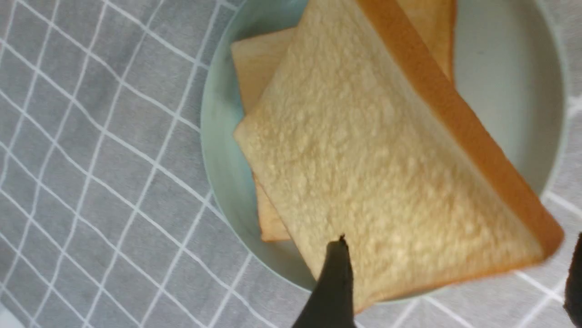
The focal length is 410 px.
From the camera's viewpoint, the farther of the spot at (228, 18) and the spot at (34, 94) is the spot at (34, 94).
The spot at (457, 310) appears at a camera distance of 0.226 m.
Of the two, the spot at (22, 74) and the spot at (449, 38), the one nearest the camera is the spot at (449, 38).
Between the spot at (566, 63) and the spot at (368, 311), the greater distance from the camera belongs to the spot at (368, 311).
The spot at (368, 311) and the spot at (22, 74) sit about 0.353 m from each other.
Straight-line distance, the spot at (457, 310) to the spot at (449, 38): 0.143 m.
